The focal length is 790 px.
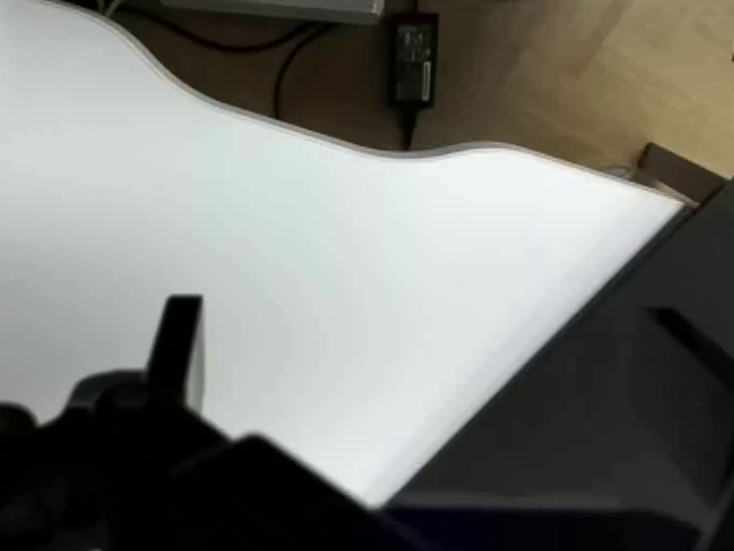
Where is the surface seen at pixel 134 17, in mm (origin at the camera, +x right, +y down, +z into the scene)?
(-400, -445, 1303)

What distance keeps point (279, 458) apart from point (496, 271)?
0.43 metres

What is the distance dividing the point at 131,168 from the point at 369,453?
255 millimetres

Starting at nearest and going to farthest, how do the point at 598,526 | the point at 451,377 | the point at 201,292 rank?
1. the point at 598,526
2. the point at 201,292
3. the point at 451,377

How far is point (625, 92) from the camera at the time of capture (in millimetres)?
1419

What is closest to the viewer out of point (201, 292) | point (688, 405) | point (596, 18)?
point (688, 405)

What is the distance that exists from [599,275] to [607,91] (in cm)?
98.9

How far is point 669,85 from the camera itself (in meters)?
1.42

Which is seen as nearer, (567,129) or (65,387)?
(65,387)

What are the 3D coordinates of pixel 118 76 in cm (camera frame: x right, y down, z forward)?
(-14.8, -11.9, 45.1)

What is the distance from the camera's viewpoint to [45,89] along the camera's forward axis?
0.45 m

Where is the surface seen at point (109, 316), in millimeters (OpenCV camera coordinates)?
(-170, 27, 507)

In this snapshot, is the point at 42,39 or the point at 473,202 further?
the point at 473,202

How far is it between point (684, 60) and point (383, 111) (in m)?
0.52

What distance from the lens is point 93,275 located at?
0.49 m

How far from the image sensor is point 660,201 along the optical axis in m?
0.50

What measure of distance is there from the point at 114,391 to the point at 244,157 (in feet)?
1.23

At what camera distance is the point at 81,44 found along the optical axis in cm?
44.3

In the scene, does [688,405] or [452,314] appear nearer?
[688,405]

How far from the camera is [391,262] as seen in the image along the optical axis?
50.7 cm

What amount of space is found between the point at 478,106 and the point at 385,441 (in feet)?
3.15

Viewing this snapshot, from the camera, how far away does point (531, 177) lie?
0.49 m

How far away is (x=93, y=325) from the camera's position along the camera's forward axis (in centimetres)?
50.8
